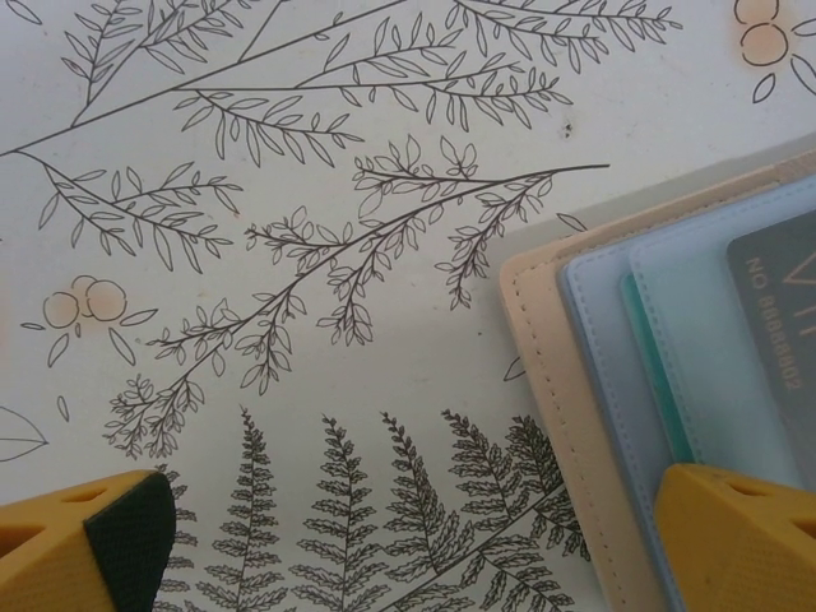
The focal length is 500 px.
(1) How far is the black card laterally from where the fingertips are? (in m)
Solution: right 0.068
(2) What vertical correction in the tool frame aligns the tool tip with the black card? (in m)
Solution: up 0.039
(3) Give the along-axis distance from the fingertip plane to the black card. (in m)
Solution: 0.020
